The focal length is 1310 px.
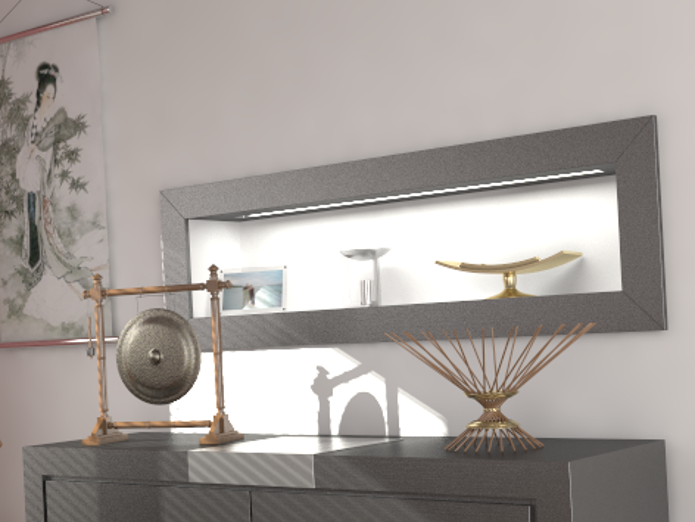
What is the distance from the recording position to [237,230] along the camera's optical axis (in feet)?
14.0

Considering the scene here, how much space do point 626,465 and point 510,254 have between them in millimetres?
915

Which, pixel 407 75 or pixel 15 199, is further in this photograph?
pixel 15 199

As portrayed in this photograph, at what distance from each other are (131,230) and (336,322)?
0.88 m

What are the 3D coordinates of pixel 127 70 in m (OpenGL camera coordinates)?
(-0.72, 0.62, -4.24)

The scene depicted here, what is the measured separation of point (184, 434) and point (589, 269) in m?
1.28

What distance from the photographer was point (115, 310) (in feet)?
14.0

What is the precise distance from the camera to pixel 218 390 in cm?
362

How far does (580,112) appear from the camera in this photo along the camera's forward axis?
3.35 m

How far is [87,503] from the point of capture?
139 inches

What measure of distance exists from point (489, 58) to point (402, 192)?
0.44 m

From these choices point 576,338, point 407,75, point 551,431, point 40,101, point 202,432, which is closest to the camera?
point 576,338

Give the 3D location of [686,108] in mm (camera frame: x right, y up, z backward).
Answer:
(785, 353, -3197)

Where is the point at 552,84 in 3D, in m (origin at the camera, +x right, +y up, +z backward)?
(0.51, 0.44, -3.39)

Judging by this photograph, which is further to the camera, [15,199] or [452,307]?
[15,199]

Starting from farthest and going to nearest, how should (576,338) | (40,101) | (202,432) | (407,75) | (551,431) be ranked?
(40,101), (202,432), (407,75), (551,431), (576,338)

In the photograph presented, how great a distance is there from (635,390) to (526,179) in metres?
0.64

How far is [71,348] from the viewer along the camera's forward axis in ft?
14.4

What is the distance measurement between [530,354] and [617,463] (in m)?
0.54

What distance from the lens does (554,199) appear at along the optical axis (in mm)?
3657

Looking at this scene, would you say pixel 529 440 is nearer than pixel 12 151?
Yes

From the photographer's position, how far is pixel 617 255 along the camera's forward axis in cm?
355

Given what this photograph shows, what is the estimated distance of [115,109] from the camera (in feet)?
14.0
